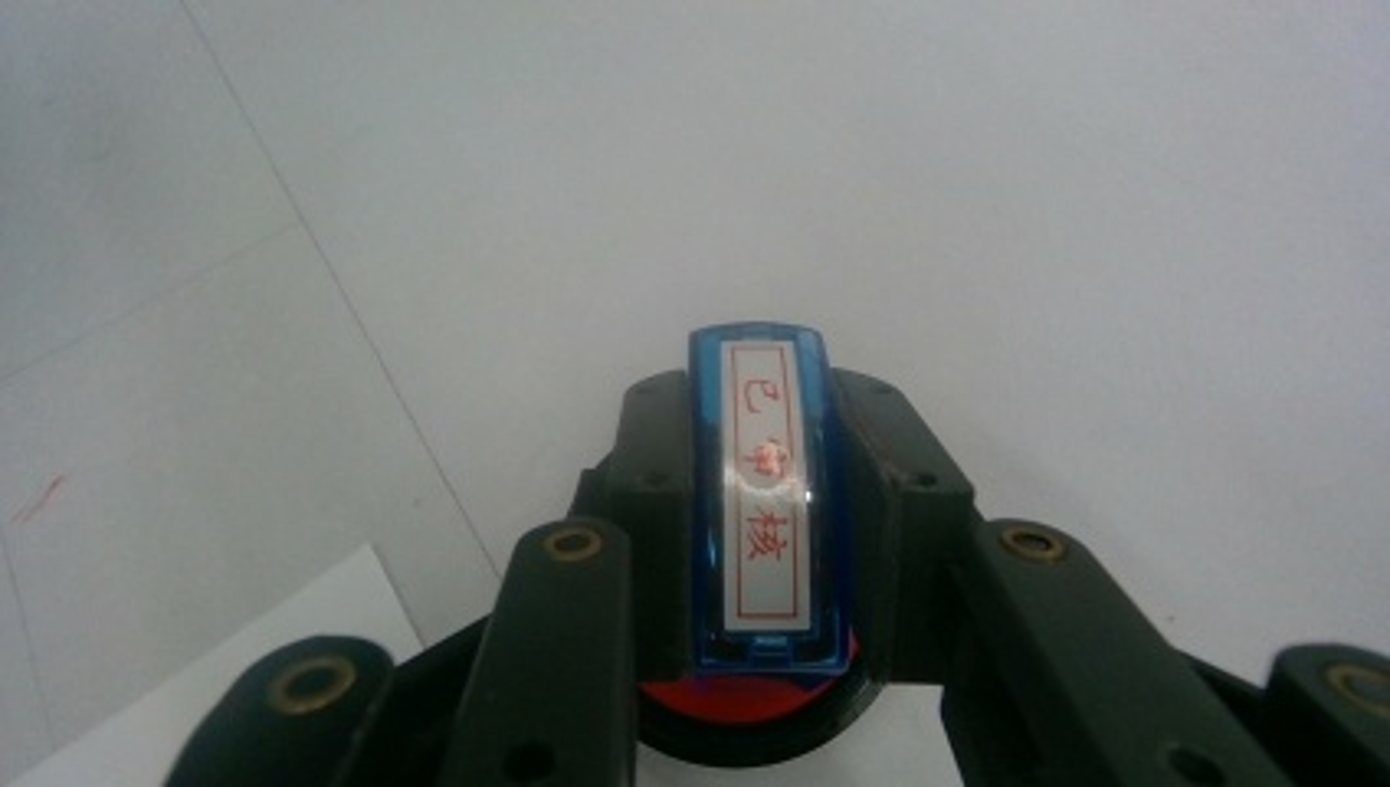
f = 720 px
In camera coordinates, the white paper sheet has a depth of 144 mm.
